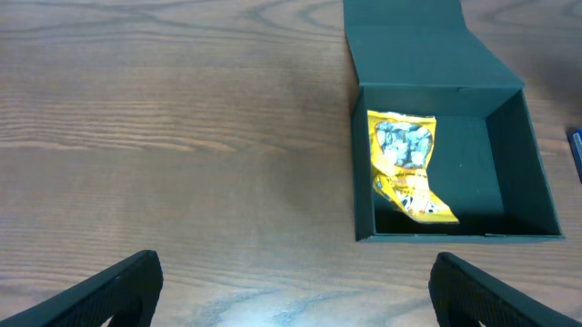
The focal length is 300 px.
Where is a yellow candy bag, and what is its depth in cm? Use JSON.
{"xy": [401, 132], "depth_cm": 38.5}
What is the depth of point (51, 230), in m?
0.391
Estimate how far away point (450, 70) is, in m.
0.380
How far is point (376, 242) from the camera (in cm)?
37.7
